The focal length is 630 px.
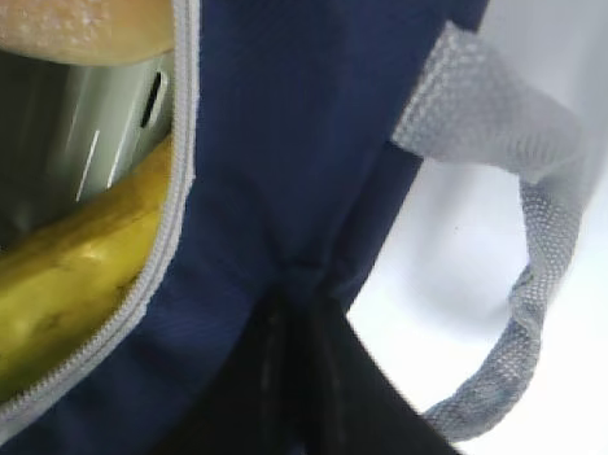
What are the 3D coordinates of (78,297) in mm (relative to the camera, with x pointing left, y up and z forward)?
(67, -21, 189)

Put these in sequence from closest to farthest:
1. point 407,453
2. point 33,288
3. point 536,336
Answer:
point 407,453 → point 33,288 → point 536,336

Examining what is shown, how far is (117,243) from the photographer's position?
0.19 meters

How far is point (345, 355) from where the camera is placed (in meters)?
0.10

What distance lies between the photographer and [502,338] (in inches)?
9.30

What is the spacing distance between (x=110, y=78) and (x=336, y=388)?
13.6cm

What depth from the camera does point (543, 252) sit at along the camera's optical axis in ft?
0.74

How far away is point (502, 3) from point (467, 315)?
0.11m

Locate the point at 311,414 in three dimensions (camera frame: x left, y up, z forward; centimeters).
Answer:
(-0.1, -2.8, 9.7)

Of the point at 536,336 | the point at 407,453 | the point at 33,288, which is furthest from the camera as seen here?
the point at 536,336

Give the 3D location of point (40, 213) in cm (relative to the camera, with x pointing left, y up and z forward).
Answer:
(8.6, 0.5, 20.7)

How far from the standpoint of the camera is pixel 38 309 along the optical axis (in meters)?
0.19

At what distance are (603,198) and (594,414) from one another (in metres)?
0.08

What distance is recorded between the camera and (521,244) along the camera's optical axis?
0.747 feet

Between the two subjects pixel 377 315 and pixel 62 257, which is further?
pixel 377 315

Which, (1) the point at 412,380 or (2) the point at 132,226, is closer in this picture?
(2) the point at 132,226

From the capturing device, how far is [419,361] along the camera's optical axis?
0.819ft

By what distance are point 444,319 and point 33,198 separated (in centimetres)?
15.3

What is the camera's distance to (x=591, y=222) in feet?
0.72

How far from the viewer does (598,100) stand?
0.695 ft

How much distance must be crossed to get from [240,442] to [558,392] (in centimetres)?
19.0

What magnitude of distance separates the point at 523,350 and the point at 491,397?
21mm

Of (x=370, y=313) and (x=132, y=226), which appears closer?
(x=132, y=226)
